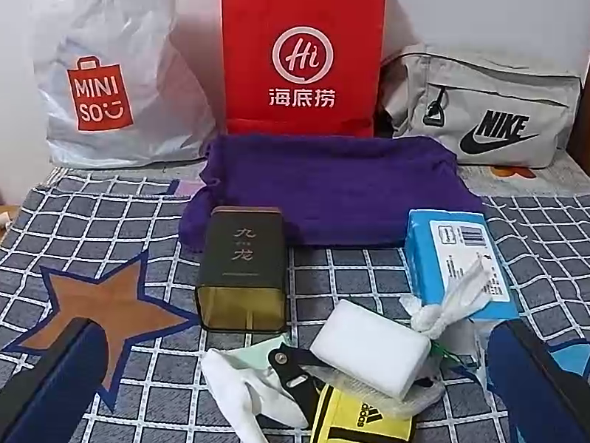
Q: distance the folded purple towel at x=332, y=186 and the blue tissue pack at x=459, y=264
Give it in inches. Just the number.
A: 9.6
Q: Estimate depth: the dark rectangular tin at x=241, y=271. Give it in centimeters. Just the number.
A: 39.3
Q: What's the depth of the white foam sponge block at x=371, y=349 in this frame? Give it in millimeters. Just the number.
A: 321
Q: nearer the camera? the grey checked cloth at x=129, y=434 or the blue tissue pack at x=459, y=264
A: grey checked cloth
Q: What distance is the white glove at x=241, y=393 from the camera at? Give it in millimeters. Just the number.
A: 313
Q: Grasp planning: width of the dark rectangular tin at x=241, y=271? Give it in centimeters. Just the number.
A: 7.9
